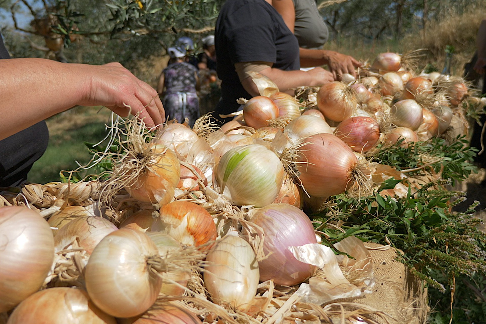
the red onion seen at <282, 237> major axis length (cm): 10
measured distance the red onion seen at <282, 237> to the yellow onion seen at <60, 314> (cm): 27
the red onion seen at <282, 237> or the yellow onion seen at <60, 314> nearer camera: yellow onion
